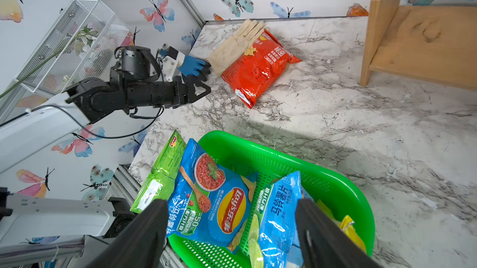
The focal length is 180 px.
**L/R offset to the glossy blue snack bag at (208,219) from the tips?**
Left 3.4 cm

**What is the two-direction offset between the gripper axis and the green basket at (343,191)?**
Right 19.2 cm / down 15.5 cm

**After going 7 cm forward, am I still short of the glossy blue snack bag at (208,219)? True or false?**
True

